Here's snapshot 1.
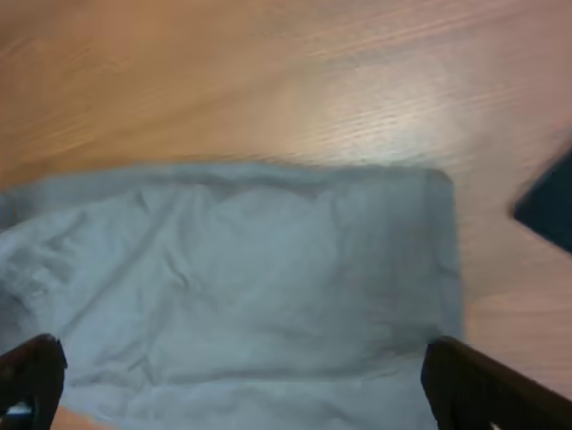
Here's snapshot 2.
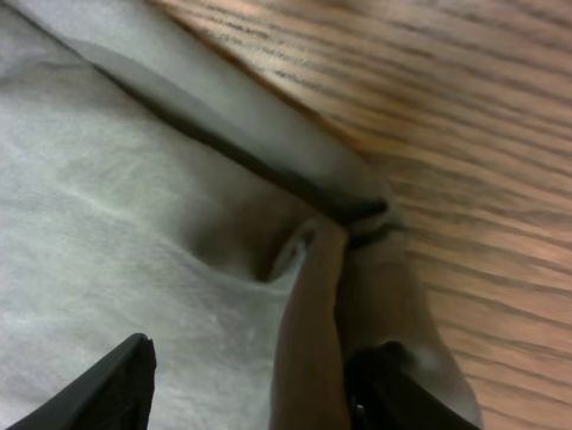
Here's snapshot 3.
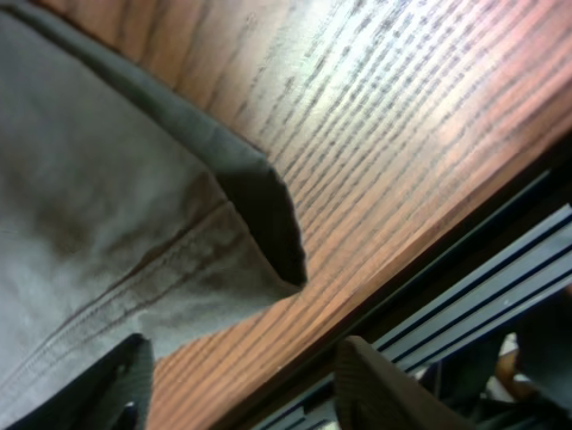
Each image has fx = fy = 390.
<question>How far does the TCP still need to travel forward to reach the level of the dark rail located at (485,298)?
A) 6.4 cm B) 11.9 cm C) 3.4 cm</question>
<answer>A</answer>
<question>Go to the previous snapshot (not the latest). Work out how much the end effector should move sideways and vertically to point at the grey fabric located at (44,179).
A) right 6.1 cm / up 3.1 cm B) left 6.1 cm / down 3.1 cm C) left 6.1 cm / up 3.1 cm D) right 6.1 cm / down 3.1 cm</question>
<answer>C</answer>
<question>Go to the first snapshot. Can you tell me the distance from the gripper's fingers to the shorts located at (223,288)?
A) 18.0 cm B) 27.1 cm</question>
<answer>B</answer>
